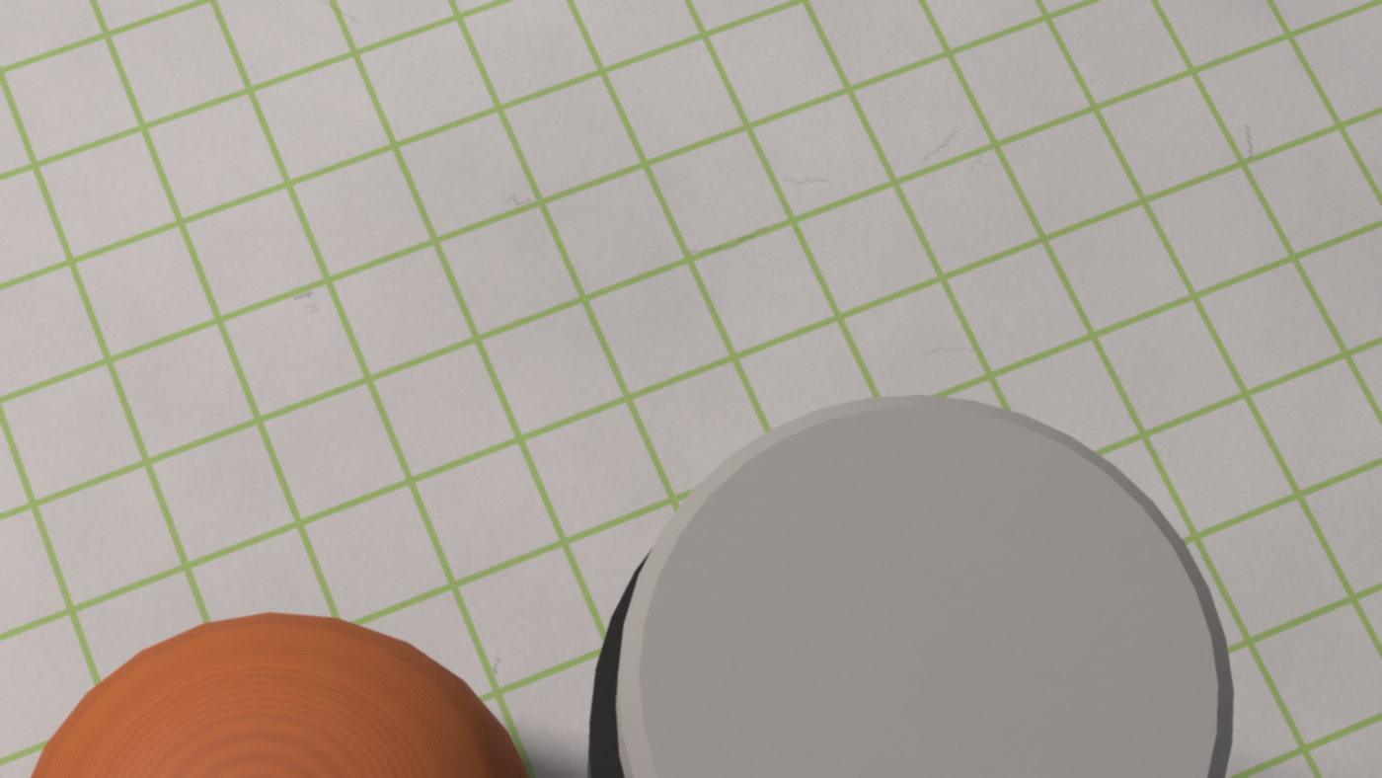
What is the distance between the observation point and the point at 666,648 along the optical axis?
265 millimetres

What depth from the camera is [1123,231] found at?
422mm

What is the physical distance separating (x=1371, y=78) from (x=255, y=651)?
20.5 cm

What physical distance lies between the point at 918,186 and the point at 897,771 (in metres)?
0.176

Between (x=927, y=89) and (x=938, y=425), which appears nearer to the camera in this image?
(x=938, y=425)

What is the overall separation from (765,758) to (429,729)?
8.2 cm

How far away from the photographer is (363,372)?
0.408m

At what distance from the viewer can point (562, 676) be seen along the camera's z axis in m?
0.392

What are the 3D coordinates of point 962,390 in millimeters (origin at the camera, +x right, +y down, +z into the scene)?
(41, 0, 411)

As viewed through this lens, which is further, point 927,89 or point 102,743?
point 927,89

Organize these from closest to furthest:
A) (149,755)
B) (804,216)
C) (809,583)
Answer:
(809,583) < (149,755) < (804,216)

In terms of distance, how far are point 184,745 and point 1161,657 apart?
0.399 ft

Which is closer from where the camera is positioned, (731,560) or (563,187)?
(731,560)

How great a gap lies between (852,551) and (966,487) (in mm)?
13

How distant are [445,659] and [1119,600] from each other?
0.483 feet

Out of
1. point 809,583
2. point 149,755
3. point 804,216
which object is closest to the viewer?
point 809,583

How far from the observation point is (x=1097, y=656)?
0.266 m

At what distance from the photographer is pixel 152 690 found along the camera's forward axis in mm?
332

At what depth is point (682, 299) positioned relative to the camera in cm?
41.4

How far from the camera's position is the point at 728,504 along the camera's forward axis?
0.270 meters

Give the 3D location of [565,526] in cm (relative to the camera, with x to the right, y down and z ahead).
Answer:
(-1.8, 2.0, 40.1)

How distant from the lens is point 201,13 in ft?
1.405

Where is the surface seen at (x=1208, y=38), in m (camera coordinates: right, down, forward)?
(0.082, -0.056, 0.434)
